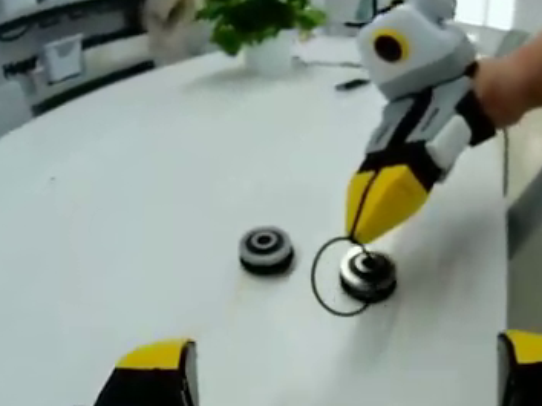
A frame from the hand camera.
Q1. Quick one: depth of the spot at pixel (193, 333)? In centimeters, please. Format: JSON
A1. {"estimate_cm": 21.1}

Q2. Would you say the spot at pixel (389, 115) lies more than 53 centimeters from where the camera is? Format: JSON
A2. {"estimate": false}

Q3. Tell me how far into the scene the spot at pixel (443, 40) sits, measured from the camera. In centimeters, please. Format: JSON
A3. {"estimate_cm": 17.7}

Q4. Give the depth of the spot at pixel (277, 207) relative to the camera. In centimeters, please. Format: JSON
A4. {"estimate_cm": 32.9}

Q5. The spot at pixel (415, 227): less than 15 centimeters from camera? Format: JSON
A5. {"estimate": false}

